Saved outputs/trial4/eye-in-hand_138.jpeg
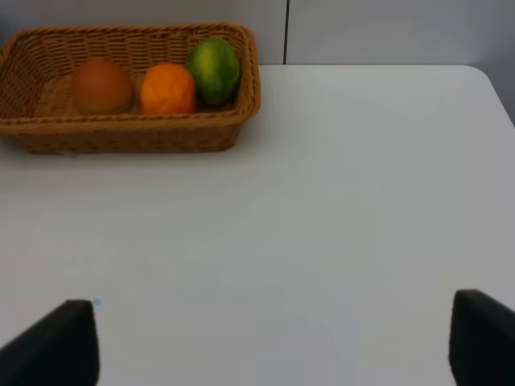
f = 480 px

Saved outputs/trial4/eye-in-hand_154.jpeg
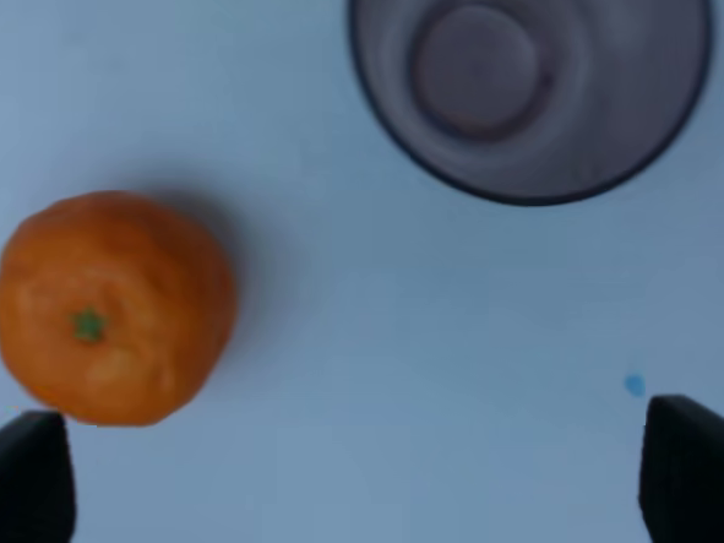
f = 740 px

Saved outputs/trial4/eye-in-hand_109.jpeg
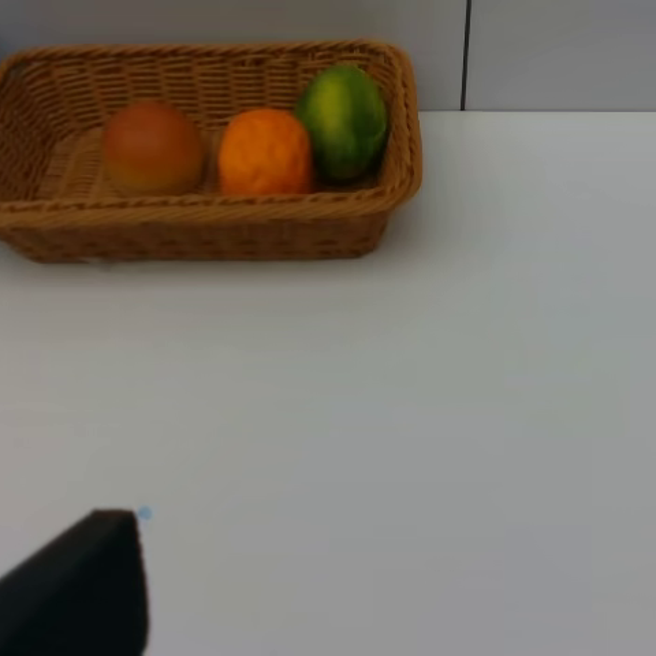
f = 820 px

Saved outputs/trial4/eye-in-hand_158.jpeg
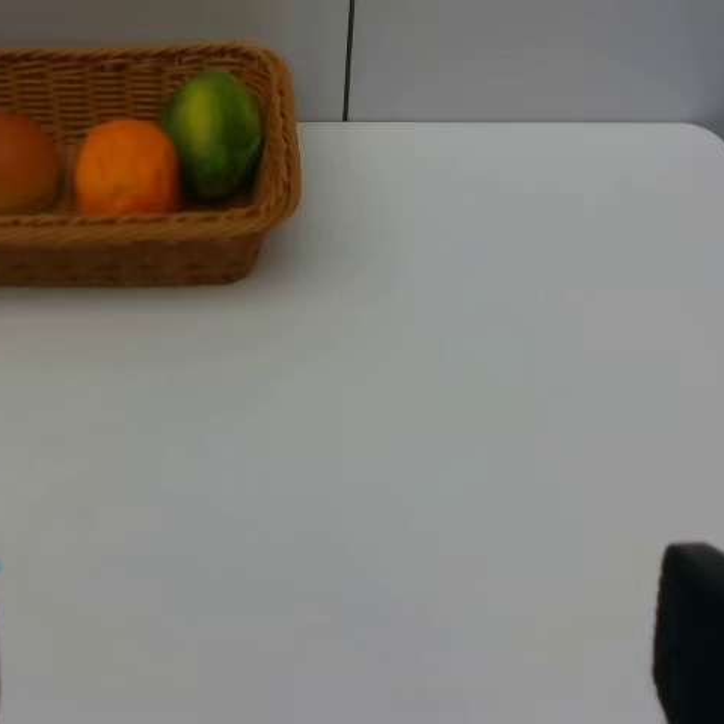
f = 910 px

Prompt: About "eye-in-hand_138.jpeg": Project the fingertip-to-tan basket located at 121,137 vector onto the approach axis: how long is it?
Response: approximately 15.4 inches

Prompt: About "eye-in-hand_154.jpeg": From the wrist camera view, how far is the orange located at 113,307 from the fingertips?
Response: approximately 4.4 inches

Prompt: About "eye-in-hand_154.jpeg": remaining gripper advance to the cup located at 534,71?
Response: approximately 5.7 inches

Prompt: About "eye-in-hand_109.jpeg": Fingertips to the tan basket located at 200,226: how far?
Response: approximately 16.0 inches

